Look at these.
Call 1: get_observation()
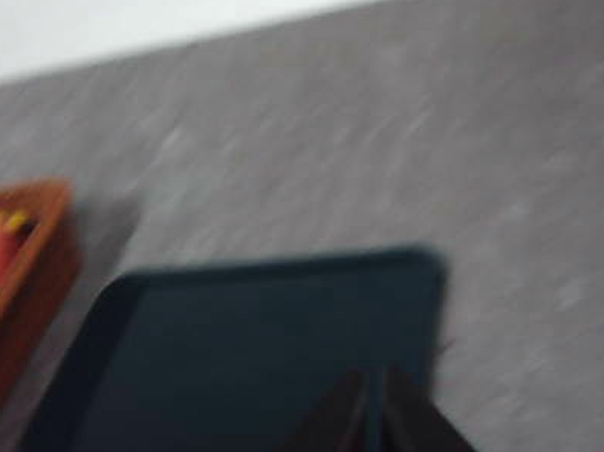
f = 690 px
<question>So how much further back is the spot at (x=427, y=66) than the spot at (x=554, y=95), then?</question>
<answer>9.6cm.</answer>
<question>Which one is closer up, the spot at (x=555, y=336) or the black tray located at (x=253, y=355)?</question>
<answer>The spot at (x=555, y=336).</answer>
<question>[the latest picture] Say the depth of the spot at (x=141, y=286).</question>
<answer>53.0cm.</answer>
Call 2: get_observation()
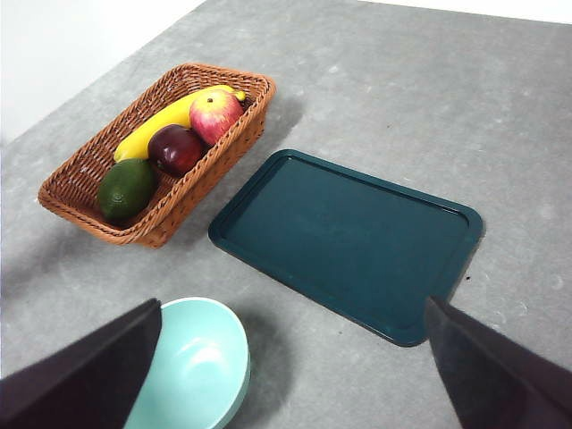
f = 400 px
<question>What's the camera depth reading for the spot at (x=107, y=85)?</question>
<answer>75.0cm.</answer>
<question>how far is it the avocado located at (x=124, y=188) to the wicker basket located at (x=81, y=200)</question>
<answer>9.0cm.</answer>
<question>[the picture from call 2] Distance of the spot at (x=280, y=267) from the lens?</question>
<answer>42.0cm.</answer>
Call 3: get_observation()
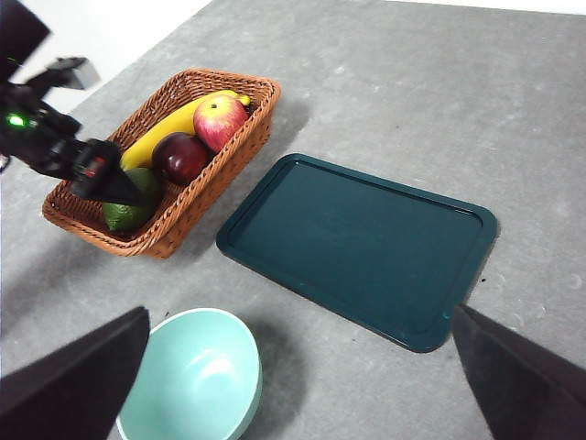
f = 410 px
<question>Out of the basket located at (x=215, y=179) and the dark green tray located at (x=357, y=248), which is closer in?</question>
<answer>The dark green tray.</answer>
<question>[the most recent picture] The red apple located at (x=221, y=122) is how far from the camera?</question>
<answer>49.9cm.</answer>
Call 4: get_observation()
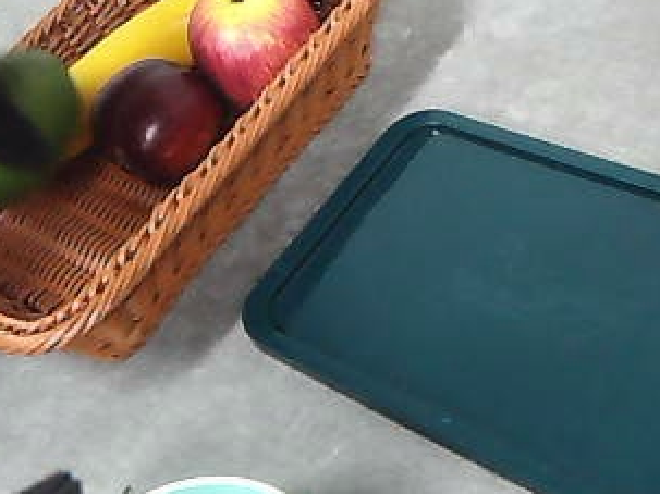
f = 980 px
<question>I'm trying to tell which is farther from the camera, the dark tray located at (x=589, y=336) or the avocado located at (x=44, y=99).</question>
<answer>The avocado.</answer>
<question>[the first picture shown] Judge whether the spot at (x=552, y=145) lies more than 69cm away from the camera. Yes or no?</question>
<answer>No.</answer>
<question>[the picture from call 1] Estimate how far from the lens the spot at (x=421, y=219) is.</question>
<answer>46.3cm.</answer>
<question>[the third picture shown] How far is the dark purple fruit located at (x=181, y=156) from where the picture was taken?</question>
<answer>49.0cm.</answer>
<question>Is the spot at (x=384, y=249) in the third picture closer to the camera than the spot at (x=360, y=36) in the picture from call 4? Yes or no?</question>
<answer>Yes.</answer>
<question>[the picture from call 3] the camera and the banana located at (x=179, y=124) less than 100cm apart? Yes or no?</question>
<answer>Yes.</answer>
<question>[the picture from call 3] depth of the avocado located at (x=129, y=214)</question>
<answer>47.4cm.</answer>
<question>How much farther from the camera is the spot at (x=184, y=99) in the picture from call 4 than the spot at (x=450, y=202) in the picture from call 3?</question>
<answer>8.7cm.</answer>
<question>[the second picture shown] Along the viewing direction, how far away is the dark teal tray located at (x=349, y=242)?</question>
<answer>42.1cm.</answer>
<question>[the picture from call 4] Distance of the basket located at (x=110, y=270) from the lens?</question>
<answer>43.8cm.</answer>
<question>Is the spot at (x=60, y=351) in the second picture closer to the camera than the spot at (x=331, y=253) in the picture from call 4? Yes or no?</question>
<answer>Yes.</answer>
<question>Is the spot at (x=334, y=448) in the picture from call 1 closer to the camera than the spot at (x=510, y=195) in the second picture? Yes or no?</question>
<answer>Yes.</answer>
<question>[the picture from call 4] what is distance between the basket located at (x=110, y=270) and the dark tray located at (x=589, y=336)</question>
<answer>20.8cm.</answer>
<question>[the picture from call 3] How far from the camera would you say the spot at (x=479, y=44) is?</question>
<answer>58.4cm.</answer>
